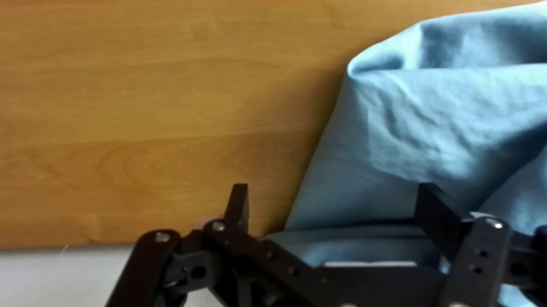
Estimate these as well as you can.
Taking point <269, 17> as the reference, point <160, 96> is farther away by 2.7 centimeters.
Of point <228, 168> and point <357, 151>, the one with the larger depth is point <228, 168>.
The actual distance between point <66, 178> and point <160, 96> is close to 10.6 centimeters.
The camera's distance to point <385, 275> comes out to 9.2 centimeters.
The distance of point <228, 168> from point <385, 275> is about 14.7 centimeters.
